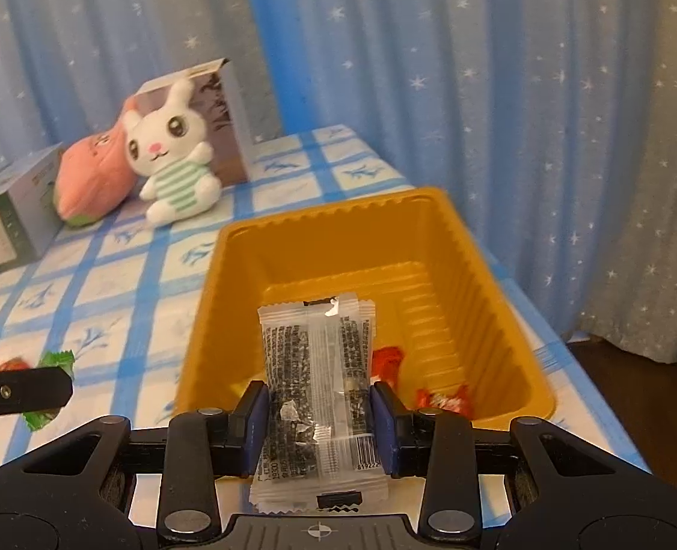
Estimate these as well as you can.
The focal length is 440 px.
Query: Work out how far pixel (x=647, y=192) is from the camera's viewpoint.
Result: 90.4 cm
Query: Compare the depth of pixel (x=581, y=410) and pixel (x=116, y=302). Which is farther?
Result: pixel (x=116, y=302)
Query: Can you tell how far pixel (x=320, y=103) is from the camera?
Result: 84.0 cm
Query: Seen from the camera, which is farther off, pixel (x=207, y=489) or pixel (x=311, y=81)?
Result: pixel (x=311, y=81)
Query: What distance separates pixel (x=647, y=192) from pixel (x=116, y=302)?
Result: 112.2 cm
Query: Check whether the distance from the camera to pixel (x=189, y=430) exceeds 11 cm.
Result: no
